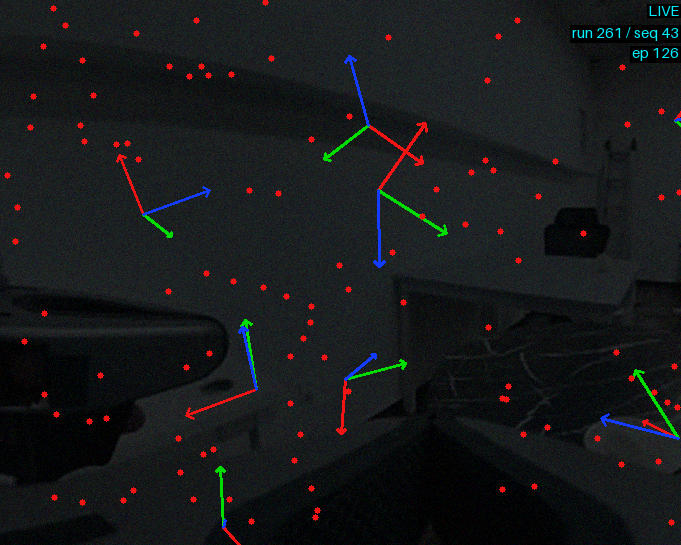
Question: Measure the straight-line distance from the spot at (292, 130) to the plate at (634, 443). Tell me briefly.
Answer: Approximately 1.297 m.

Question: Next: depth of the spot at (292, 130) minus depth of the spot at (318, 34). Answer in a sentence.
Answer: I'd say 0.174 m.

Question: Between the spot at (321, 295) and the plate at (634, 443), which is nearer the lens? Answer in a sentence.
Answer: That would be the plate at (634, 443).

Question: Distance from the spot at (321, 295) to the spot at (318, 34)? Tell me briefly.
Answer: Looks like 0.947 m.

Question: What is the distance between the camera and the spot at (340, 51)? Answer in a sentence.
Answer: That's 1.144 m.

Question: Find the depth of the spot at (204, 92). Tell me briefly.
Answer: Roughly 1.035 m.

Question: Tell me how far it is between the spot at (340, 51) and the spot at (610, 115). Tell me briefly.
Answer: About 4.234 m apart.

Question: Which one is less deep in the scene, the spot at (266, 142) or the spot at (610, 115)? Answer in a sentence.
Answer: Pretty sure it's the spot at (266, 142).

